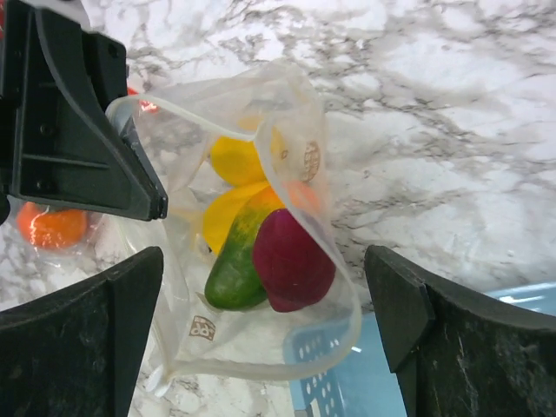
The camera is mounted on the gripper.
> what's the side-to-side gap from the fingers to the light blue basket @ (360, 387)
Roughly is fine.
9 cm to the right.
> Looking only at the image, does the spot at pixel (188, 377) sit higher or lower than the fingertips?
Lower.
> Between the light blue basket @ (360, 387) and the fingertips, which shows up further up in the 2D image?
The fingertips.
